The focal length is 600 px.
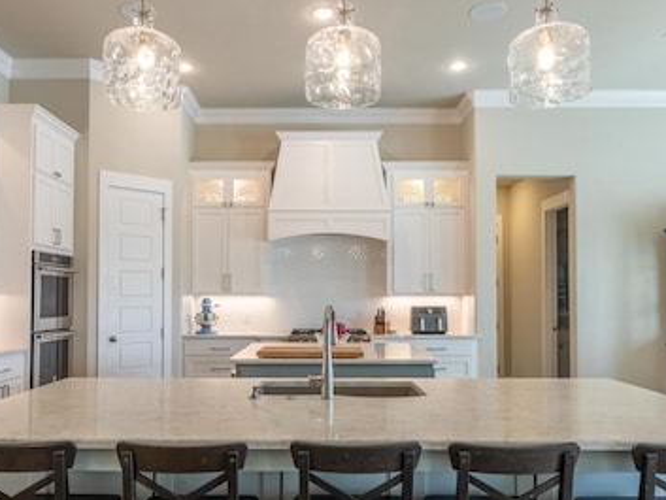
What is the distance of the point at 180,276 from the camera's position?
577 centimetres

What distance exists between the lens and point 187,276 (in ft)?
19.6

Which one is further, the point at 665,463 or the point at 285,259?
the point at 285,259

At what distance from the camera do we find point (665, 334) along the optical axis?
566 cm

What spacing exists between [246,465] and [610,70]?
4.94 metres

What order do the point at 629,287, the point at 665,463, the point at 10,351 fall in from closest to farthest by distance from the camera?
the point at 665,463, the point at 10,351, the point at 629,287

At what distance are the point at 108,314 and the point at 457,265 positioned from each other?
3325 millimetres

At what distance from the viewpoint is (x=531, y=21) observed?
4.31 metres

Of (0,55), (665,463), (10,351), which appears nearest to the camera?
(665,463)

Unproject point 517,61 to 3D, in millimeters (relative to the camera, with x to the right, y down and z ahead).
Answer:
(817, -831, 2708)

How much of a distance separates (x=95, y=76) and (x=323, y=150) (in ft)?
7.09

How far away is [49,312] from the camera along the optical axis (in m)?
4.40

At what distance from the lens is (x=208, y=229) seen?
6.05 metres

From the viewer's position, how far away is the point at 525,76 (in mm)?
2721

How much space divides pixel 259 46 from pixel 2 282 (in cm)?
258

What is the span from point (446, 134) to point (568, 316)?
7.33 feet

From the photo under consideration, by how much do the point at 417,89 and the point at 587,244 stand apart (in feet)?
7.16

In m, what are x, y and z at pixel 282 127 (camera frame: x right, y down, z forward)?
(-0.54, -1.28, 6.36)

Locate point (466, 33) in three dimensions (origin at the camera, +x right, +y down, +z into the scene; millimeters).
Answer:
(990, -1600, 4535)

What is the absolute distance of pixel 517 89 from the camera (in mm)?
2828

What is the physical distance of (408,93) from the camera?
5.81 metres

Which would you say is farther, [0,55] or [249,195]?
[249,195]

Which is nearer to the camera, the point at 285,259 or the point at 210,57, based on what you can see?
the point at 210,57
